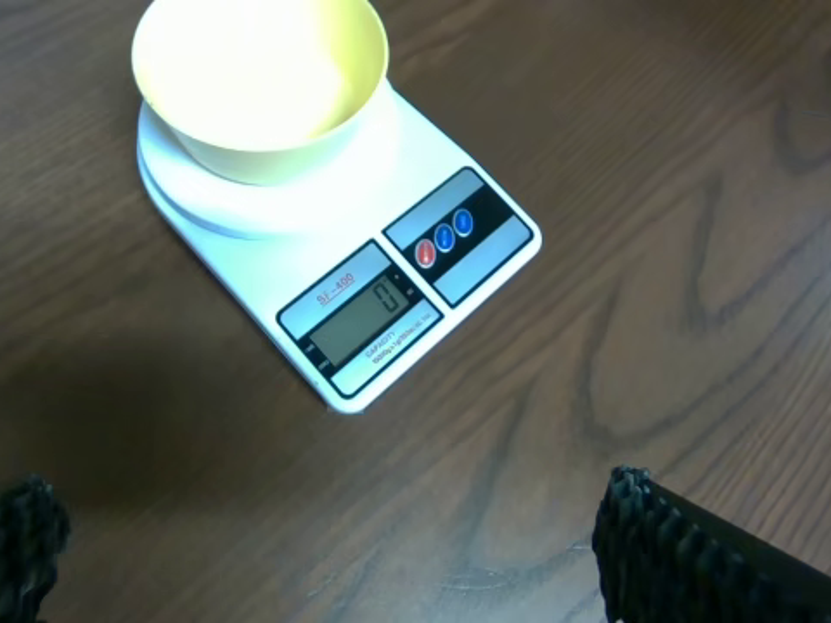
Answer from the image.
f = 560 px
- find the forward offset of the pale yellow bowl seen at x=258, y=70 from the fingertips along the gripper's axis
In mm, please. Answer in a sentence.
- Along the tool axis, the pale yellow bowl seen at x=258, y=70 sits beyond the tool tip by 255 millimetres.
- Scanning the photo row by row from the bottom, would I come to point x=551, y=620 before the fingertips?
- Yes.
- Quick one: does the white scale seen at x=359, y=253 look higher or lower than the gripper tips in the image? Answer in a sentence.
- In the image, the white scale seen at x=359, y=253 appears higher than the gripper tips.
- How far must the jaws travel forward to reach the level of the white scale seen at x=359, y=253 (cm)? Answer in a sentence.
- In the pointing direction, the distance still to close between the jaws and the white scale seen at x=359, y=253 is 20.4 centimetres.
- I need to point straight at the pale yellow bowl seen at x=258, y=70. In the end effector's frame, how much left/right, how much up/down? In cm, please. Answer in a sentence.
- It's 4.1 centimetres left and 5.7 centimetres up in the gripper's frame.
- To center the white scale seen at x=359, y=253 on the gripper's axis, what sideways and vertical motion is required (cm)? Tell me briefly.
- Shift 1.2 centimetres right and 2.9 centimetres down.
